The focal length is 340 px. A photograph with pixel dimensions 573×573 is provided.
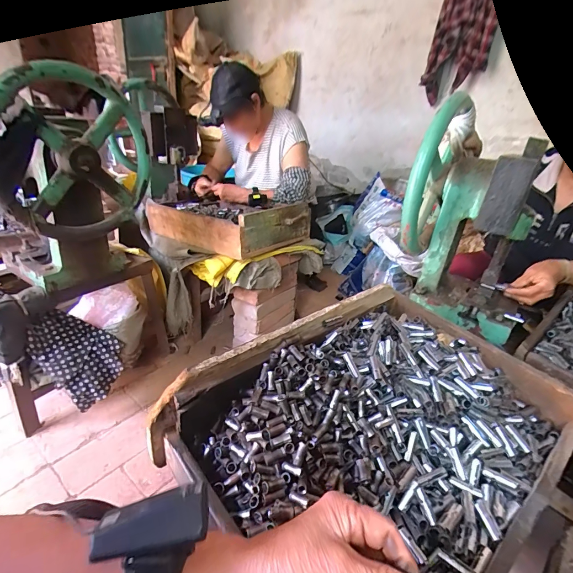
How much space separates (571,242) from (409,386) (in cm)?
81.5

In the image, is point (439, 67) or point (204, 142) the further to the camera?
point (204, 142)

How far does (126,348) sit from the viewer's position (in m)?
0.913

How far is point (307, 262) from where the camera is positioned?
1.234m

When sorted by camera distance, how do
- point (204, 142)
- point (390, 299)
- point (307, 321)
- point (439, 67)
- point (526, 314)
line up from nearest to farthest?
point (307, 321) < point (390, 299) < point (526, 314) < point (439, 67) < point (204, 142)

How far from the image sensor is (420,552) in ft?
1.198

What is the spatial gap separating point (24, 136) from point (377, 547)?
77.0cm

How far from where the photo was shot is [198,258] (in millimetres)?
1008

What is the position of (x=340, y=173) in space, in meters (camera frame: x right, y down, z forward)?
(0.374, -0.785, 2.365)

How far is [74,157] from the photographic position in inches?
26.53

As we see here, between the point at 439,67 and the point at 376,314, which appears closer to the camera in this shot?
the point at 376,314

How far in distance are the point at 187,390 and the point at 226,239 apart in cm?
62.2

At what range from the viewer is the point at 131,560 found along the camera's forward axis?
0.697 feet

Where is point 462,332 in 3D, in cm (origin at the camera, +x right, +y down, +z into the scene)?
(31.1, 8.1, 60.0)

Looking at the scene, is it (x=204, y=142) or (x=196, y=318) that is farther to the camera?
(x=204, y=142)

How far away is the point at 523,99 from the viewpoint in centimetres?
158.3

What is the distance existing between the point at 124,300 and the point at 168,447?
2.104ft

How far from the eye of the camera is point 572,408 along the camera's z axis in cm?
49.8

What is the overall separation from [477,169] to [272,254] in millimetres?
601

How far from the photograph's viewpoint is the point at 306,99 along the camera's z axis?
2.125m

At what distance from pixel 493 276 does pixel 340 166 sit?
5.803 ft

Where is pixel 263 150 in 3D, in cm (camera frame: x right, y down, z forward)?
(-9.9, -57.0, 143.2)

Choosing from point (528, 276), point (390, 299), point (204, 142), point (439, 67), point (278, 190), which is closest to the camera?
point (390, 299)
